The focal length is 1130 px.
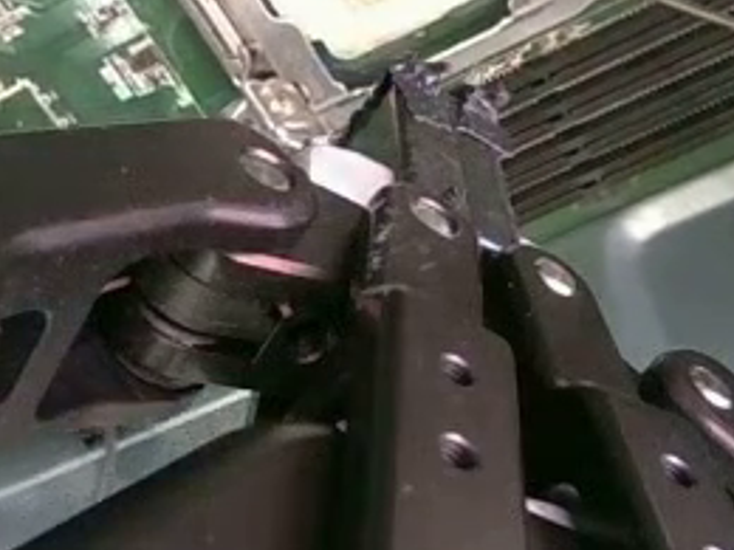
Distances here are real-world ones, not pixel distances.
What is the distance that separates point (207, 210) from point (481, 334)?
0.03 meters

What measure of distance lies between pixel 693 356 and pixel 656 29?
0.450 ft

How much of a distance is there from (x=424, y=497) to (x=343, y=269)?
4.2 cm

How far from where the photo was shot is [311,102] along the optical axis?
248 mm

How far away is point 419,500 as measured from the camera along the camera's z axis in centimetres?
7.7

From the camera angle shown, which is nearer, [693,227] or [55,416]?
[55,416]

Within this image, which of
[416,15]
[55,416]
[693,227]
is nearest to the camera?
[55,416]

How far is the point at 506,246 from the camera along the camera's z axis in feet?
0.43

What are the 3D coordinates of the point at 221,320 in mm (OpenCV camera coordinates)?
(-14, 4, 109)

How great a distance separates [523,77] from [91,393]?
0.17m

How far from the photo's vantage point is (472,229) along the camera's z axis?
0.13 meters

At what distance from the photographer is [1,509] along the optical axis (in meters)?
0.31

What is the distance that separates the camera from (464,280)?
0.11 m

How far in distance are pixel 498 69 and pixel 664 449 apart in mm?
167

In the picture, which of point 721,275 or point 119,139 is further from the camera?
point 721,275

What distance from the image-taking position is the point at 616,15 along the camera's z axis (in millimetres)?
243

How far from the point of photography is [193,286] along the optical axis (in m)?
0.11

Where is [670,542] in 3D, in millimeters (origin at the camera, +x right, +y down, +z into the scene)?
(22, 20, 84)

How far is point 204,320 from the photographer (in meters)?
0.11

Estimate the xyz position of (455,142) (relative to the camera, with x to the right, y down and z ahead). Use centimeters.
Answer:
(1.2, -1.8, 14.7)

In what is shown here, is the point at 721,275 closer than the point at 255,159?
No

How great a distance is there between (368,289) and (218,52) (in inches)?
5.87

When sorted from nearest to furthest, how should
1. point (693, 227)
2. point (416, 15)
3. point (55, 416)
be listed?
point (55, 416) < point (416, 15) < point (693, 227)
